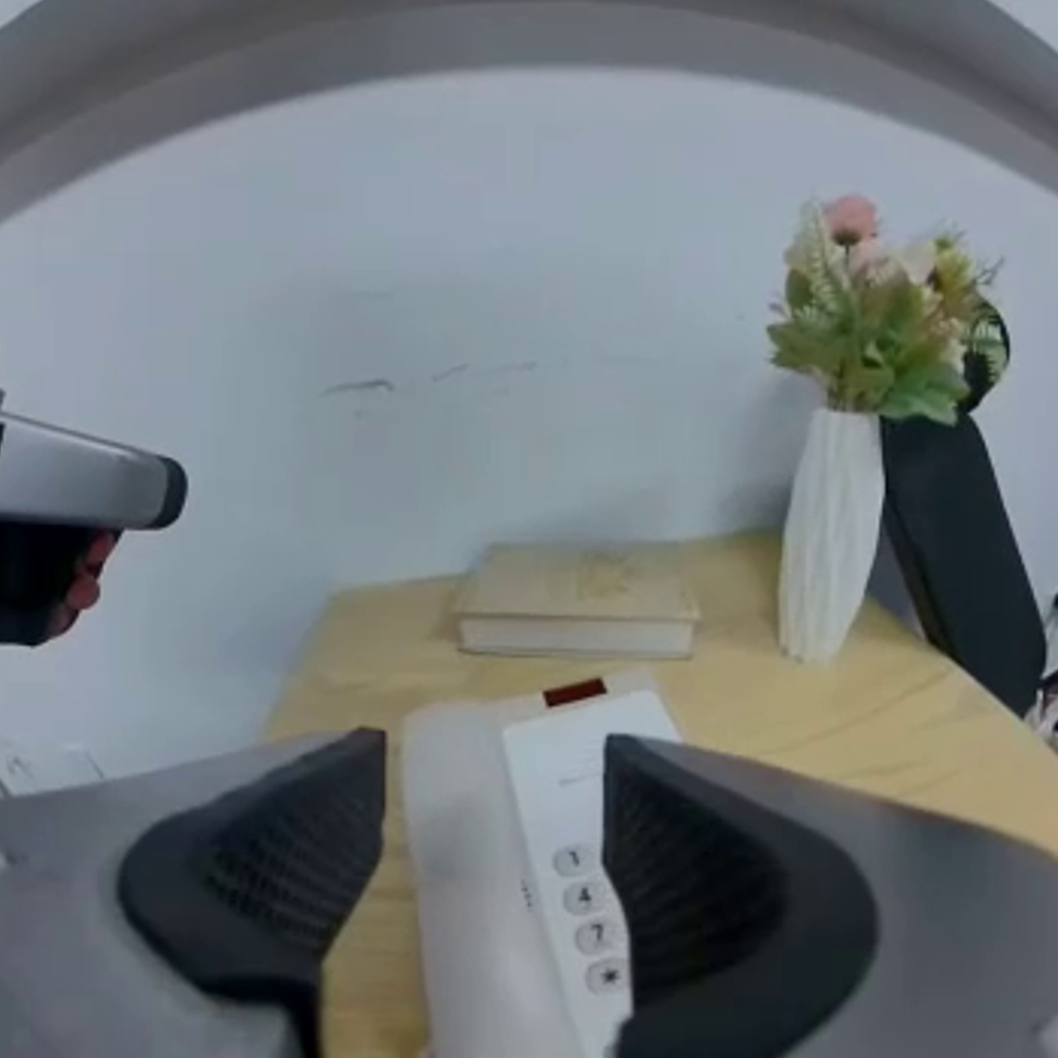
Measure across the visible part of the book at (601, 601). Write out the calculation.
Physical size ~ 22.5 cm
Edge pixels: (456, 601), (695, 601)
Apparent size = 695 - 456 = 239 px
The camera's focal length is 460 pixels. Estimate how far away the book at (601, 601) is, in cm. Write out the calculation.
Distance = focal length * physical size / apparent size = 460 * 22.5 / 239 = 43.3 cm
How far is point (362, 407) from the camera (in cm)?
52.4
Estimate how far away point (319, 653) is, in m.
0.468
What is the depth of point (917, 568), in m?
0.312
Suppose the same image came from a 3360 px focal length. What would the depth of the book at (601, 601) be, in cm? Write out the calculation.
Distance = focal length * physical size / apparent size = 3360 * 22.5 / 239 = 316.3 cm
